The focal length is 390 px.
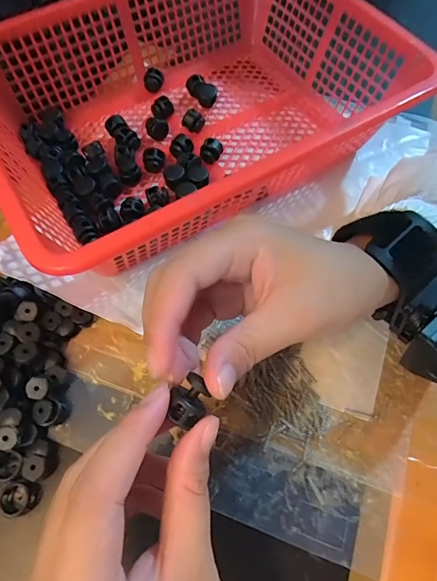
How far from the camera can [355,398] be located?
24.5cm

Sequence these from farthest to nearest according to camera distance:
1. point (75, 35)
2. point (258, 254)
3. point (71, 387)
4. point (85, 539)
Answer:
point (75, 35) → point (71, 387) → point (258, 254) → point (85, 539)

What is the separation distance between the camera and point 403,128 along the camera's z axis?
351mm

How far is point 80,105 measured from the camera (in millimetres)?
351

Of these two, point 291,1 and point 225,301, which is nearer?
point 225,301

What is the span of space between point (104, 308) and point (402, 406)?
0.20 metres

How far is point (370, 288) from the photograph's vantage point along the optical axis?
0.20 m

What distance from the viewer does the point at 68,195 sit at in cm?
29.4

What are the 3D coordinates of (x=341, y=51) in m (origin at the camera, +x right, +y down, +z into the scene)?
(0.099, -0.193, 0.328)

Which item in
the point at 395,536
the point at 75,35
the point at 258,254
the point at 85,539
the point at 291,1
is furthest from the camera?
the point at 291,1

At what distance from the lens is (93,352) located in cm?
25.7

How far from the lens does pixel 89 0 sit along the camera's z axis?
1.012 feet

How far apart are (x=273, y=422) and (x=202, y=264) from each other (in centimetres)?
12.0

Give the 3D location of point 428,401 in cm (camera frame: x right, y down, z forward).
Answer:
(13.0, 7.0, 24.6)

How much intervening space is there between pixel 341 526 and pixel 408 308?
0.411ft

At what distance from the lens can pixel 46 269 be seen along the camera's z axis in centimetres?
20.4

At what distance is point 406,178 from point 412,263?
76 mm

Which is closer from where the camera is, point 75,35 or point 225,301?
point 225,301

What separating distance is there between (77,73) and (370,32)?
23.5 centimetres

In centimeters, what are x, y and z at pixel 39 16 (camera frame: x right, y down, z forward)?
(-13.4, -20.5, 29.9)

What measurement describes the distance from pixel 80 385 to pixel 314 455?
150 millimetres

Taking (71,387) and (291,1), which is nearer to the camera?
(71,387)

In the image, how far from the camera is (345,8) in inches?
12.21
